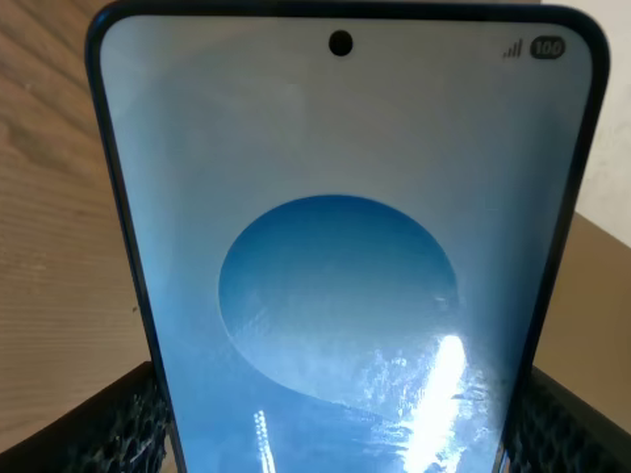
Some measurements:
Which one's further back, the spot at <195, 430> or the spot at <97, 59>?
Answer: the spot at <195, 430>
What's the distance to the spot at <621, 55> from the camera position (inches)?
Answer: 15.6 in
What's the straight distance from the spot at <150, 298> over to the spot at <571, 404> (inches)?
Answer: 3.1 in
I need to know if the spot at <150, 298> is closer than 1.6 in to the camera. Reply YES or NO.
Answer: NO
The spot at <254, 326> is how far from the camera (inches)?
Answer: 3.2 in
Any idea how far the spot at <621, 55> is from the spot at <97, 59> (inches)?
Answer: 19.4 in
distance from camera to the spot at <571, 404> (inches)?
Answer: 2.7 in
